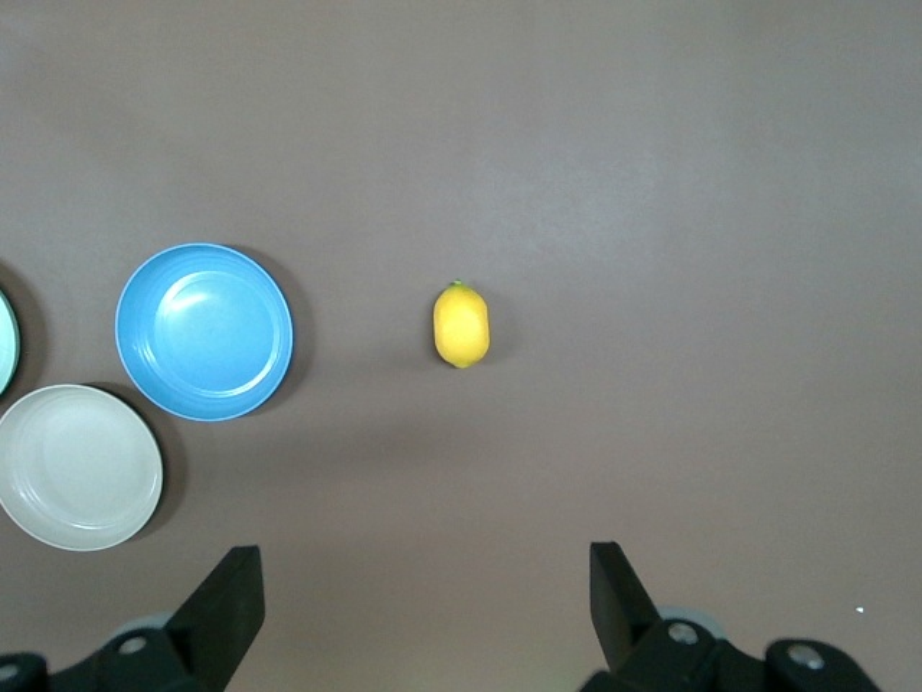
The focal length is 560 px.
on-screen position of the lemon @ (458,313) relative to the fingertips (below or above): above
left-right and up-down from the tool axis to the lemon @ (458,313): 0.9 centimetres right, 4.7 centimetres up
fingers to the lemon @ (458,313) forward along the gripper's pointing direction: 41.7 centimetres
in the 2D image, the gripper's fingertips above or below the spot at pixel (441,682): above
